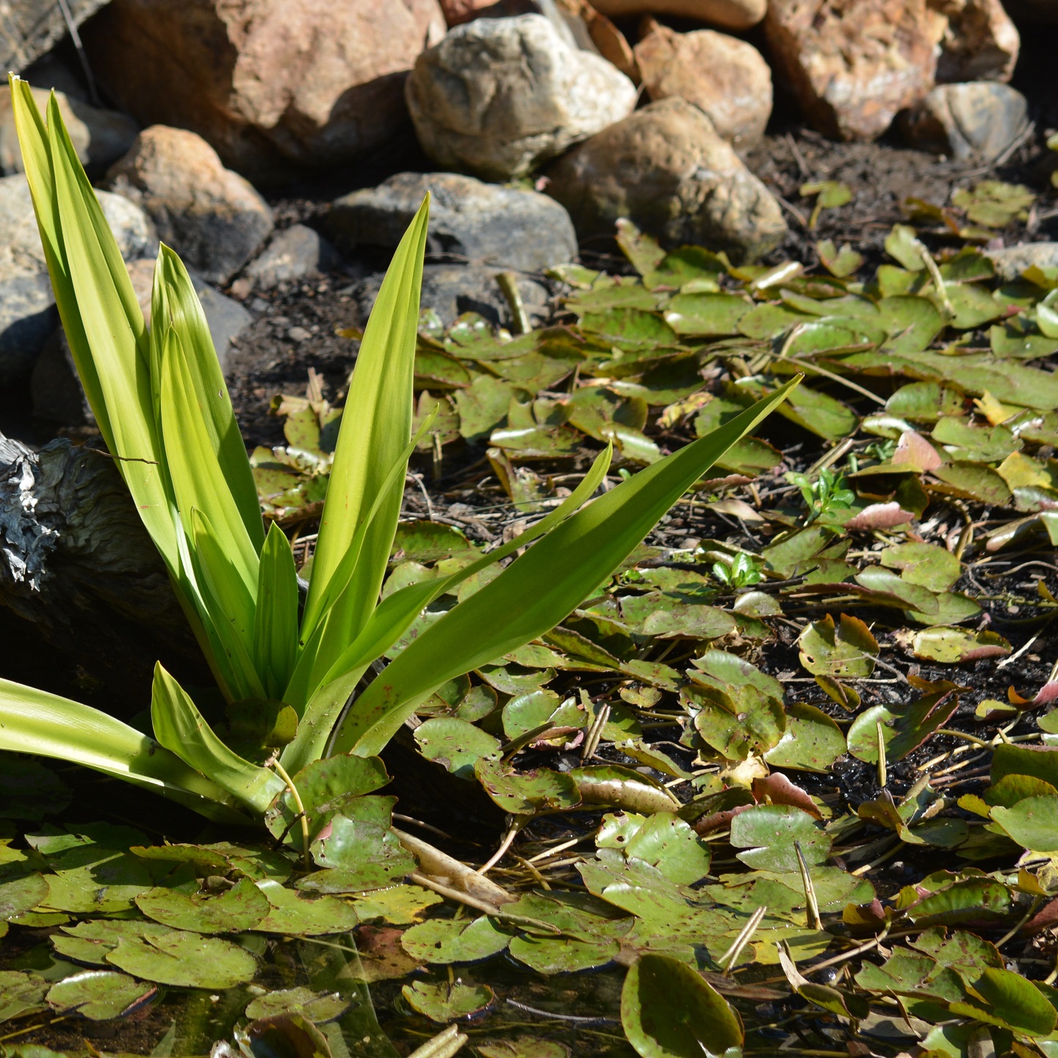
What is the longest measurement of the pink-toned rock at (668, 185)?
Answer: 0.24 metres
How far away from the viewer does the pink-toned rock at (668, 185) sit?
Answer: 1.52 metres
